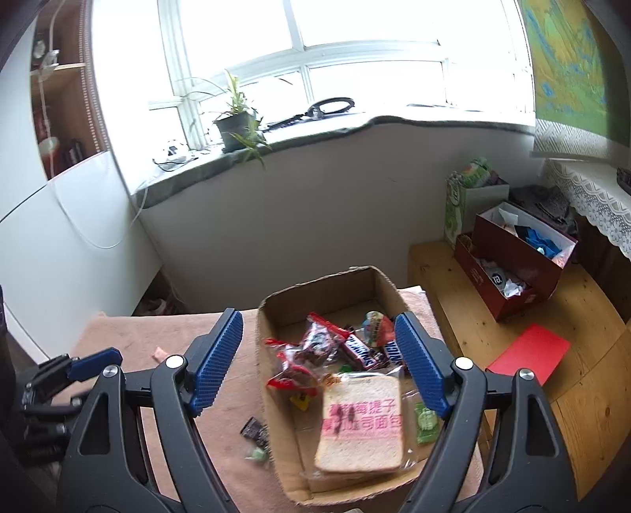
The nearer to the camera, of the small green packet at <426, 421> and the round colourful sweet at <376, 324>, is the small green packet.
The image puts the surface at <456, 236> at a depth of 0.690m.
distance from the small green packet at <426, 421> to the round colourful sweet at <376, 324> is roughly 0.129m
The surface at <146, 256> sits 0.777m from the camera.
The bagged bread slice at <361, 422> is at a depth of 0.177m.
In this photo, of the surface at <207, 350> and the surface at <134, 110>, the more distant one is the surface at <134, 110>.
